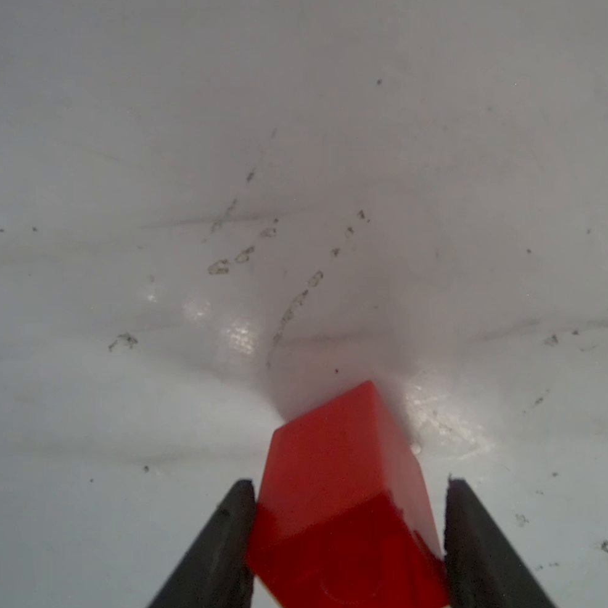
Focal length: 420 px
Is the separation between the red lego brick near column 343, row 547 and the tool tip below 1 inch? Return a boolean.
True

